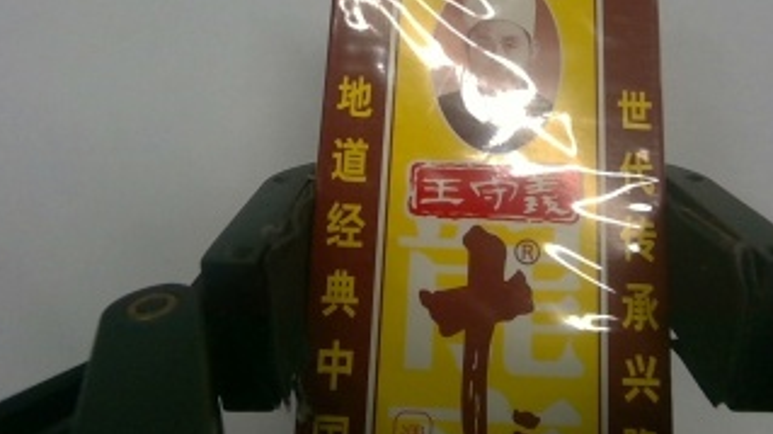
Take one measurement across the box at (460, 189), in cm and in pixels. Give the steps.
True size ≈ 5.4 cm
Edges: (318, 189), (660, 189)
Size in pixels = 660 − 318 = 342 px
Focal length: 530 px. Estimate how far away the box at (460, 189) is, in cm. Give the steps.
Distance = focal length × true size / size in pixels = 530 × 5.4 / 342 = 8.4 cm
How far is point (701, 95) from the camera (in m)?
0.145
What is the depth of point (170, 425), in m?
0.046
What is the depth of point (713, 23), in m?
0.152
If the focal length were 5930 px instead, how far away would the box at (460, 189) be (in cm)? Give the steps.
Distance = focal length × true size / size in pixels = 5930 × 5.4 / 342 = 93.6 cm
